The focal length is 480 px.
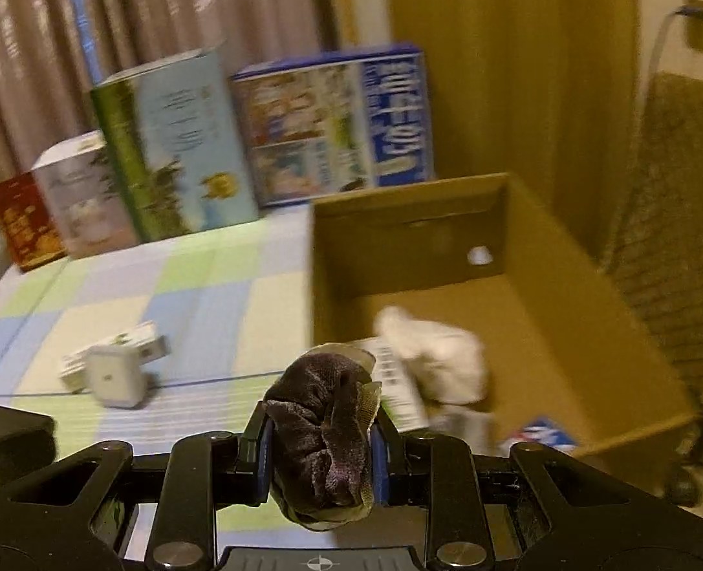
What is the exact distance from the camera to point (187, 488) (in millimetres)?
73

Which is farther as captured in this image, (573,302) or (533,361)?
(533,361)

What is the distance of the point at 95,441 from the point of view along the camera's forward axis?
0.42m

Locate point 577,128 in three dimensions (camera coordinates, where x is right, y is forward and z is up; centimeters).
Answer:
(44.6, 84.3, 30.7)

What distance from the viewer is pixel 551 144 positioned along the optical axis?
0.85 metres

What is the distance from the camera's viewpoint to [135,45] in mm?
1352

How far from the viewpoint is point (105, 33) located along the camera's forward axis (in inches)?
50.19

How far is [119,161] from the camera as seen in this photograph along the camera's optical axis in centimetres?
65.4

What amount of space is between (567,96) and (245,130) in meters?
0.59

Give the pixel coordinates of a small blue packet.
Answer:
(546, 433)

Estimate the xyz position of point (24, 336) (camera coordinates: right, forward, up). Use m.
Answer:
(-0.463, 0.576, -0.071)

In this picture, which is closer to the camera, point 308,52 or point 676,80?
point 676,80

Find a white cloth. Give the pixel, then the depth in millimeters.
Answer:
(433, 352), 383 millimeters

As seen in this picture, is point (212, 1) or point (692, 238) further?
point (212, 1)

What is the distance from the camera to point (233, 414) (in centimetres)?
43.9

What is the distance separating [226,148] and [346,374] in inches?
24.36

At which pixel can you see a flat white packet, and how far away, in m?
[395,379], 0.404 m

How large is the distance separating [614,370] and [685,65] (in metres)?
0.68

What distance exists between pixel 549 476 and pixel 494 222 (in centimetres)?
46.0

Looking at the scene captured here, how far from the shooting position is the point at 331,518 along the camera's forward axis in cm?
11.6

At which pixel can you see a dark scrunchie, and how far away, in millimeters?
[323, 433], 121 millimeters
